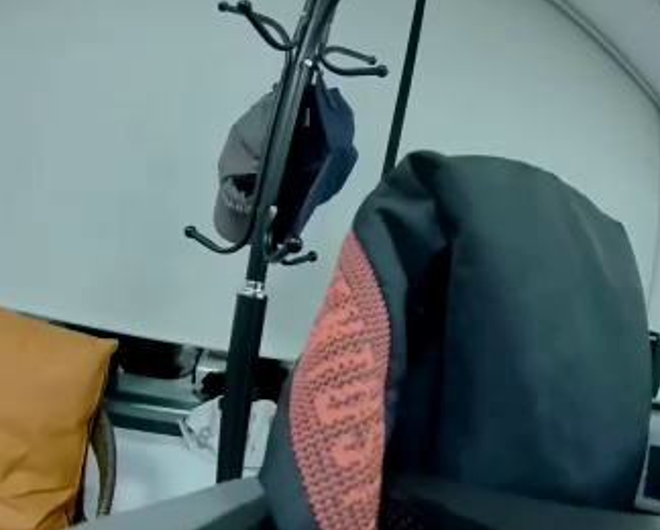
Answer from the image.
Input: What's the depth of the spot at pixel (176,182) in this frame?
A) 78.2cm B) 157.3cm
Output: A
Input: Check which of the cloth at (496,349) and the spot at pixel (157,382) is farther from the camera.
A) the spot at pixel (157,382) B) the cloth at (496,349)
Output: A
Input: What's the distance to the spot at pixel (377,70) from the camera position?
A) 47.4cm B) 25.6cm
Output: A
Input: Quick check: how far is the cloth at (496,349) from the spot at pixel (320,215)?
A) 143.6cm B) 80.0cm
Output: B
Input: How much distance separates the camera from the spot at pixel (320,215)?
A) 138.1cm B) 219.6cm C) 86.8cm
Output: C
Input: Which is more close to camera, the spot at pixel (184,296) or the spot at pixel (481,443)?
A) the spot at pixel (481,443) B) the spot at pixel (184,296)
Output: A
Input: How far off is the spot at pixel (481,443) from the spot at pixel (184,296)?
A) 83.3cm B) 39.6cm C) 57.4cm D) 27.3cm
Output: A
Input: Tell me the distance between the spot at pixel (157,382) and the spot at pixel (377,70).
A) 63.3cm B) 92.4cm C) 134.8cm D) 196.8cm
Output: C
